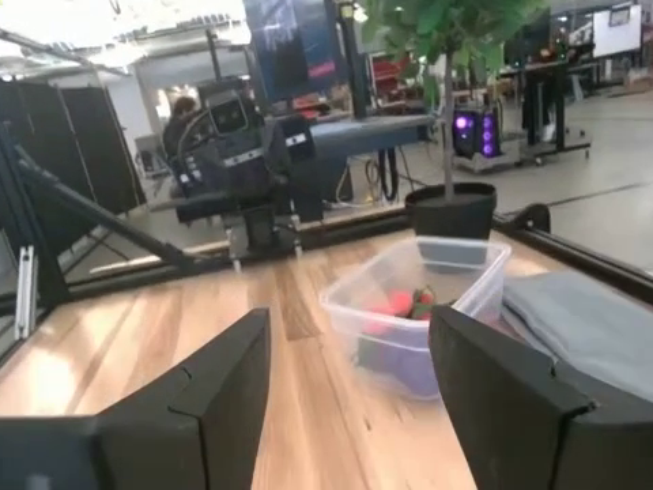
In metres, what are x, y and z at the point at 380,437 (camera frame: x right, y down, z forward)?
(0.041, 0.147, 0.338)

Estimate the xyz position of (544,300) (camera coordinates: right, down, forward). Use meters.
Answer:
(0.217, 0.055, 0.448)

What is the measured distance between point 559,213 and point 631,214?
0.44 metres

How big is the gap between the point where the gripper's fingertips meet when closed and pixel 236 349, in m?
0.04

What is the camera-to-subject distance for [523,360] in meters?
0.08

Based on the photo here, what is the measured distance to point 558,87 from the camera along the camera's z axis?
4509mm

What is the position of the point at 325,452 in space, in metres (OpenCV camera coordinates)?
(-0.001, 0.156, 0.331)

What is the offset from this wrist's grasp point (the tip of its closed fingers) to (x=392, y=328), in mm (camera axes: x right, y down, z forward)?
(43, 45, 229)

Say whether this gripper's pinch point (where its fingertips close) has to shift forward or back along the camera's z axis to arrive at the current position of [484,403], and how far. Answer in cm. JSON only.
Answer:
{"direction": "back", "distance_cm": 3.0}

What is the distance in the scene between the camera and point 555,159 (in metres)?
4.82

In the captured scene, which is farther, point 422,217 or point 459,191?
point 459,191

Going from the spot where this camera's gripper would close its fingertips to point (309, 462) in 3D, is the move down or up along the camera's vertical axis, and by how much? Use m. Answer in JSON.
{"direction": "down", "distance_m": 0.141}

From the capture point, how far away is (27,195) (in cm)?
66.2

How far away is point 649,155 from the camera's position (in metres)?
4.34

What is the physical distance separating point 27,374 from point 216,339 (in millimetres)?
561

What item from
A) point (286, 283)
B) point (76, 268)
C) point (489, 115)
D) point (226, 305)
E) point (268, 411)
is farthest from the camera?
point (489, 115)

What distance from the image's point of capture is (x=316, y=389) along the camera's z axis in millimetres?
404

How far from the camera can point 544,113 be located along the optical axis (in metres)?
4.67

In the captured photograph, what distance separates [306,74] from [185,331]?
0.79 metres

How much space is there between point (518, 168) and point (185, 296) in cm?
475.5

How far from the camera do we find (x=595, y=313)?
0.42 metres

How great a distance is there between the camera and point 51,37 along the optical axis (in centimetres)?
395.8

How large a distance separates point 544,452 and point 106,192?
461.2cm

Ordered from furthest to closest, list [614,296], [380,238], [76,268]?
[76,268] > [380,238] > [614,296]

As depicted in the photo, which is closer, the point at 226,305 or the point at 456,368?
the point at 456,368

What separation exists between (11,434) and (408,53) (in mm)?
541

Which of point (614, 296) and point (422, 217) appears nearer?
point (614, 296)
